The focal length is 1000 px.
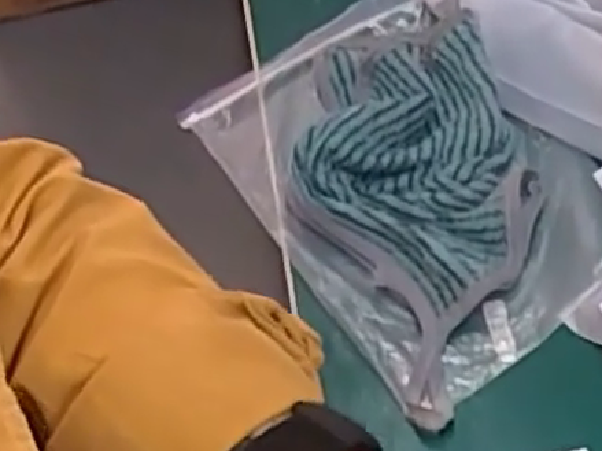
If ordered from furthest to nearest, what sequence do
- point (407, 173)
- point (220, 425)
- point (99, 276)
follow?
point (407, 173)
point (99, 276)
point (220, 425)

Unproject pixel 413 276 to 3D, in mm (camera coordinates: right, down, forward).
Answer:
(50, 22, 438)

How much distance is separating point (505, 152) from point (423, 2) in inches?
4.46

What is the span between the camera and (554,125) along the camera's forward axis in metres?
0.470

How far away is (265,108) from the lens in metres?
0.515

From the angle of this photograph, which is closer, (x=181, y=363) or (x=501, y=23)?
(x=181, y=363)

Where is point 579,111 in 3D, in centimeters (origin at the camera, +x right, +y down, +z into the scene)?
(13.1, -5.4, 46.0)

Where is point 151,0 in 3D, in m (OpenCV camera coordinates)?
(-0.246, -0.375, 1.688)

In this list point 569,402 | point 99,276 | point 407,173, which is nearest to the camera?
point 99,276

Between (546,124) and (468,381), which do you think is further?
(546,124)

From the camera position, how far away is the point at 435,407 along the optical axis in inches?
15.87

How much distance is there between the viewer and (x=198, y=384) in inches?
12.52

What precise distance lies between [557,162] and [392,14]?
5.22 inches

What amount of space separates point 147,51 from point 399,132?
52.32 inches

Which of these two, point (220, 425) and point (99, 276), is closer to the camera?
point (220, 425)

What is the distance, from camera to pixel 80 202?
0.366 m

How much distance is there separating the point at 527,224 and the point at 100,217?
7.39 inches

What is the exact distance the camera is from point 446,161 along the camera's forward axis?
18.04 inches

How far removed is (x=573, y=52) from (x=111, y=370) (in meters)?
0.269

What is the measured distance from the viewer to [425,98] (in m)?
0.481

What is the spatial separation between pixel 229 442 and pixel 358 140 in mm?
186

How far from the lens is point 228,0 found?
166.5 cm

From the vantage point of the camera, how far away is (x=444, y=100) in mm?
485
